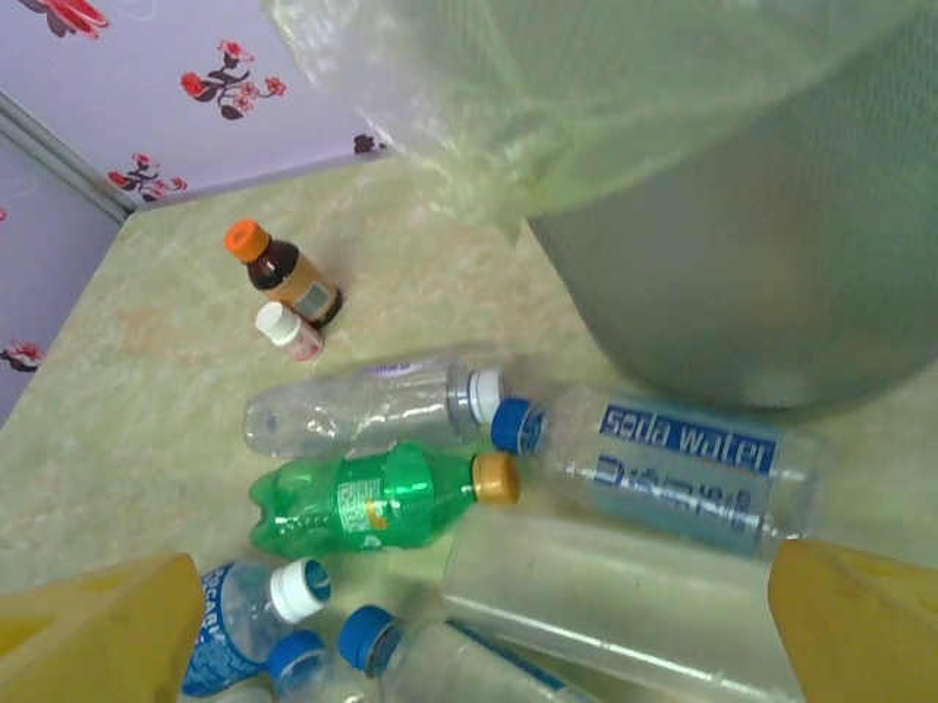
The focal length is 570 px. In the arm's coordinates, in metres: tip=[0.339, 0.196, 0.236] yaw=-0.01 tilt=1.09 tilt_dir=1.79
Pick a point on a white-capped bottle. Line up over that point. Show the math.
White-capped bottle: pixel (428, 402)
Where the gripper would land: (656, 670)
Offset right in the picture ≈ -0.104 m
Offset up in the picture ≈ 0.144 m
Picture right, in the arm's axes = (cos(yaw), sin(yaw)) = (cos(-0.01), sin(-0.01)) = (1.000, -0.010)
Picture up, in the arm's axes = (-sin(yaw), cos(yaw)) = (0.010, 1.000)
Move = offset right × picture right + offset up × picture up = -0.104 × (1.000, -0.010) + 0.144 × (0.010, 1.000) = (-0.103, 0.145) m
New position = tip + move = (0.339, 0.196) + (-0.103, 0.145) = (0.236, 0.341) m
Length of the move = √((-0.103)² + 0.145²) = 0.178 m
Lined up to begin with (within 0.02 m)? 0.178 ≥ 0.02, so no
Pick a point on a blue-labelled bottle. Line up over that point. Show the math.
Blue-labelled bottle: pixel (721, 482)
Where the gripper would land: (656, 670)
Offset right in the picture ≈ 0.040 m
Offset up in the picture ≈ 0.067 m
Picture right, in the arm's axes = (cos(yaw), sin(yaw)) = (cos(-0.01), sin(-0.01)) = (1.000, -0.010)
Picture up, in the arm's axes = (-sin(yaw), cos(yaw)) = (0.010, 1.000)
Move = offset right × picture right + offset up × picture up = 0.040 × (1.000, -0.010) + 0.067 × (0.010, 1.000) = (0.041, 0.067) m
New position = tip + move = (0.339, 0.196) + (0.041, 0.067) = (0.380, 0.263) m
Length of the move = √(0.041² + 0.067²) = 0.079 m
Lined up to begin with (within 0.02 m)? 0.079 ≥ 0.02, so no
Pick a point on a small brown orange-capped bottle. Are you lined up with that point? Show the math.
Small brown orange-capped bottle: pixel (282, 271)
Where the gripper would land: (656, 670)
Offset right in the picture ≈ -0.218 m
Offset up in the picture ≈ 0.268 m
Picture right, in the arm's axes = (cos(yaw), sin(yaw)) = (cos(-0.01), sin(-0.01)) = (1.000, -0.010)
Picture up, in the arm's axes = (-sin(yaw), cos(yaw)) = (0.010, 1.000)
Move = offset right × picture right + offset up × picture up = -0.218 × (1.000, -0.010) + 0.268 × (0.010, 1.000) = (-0.215, 0.270) m
New position = tip + move = (0.339, 0.196) + (-0.215, 0.270) = (0.124, 0.466) m
Length of the move = √((-0.215)² + 0.270²) = 0.345 m
Lined up (within 0.02 m)? 0.345 ≥ 0.02, so no
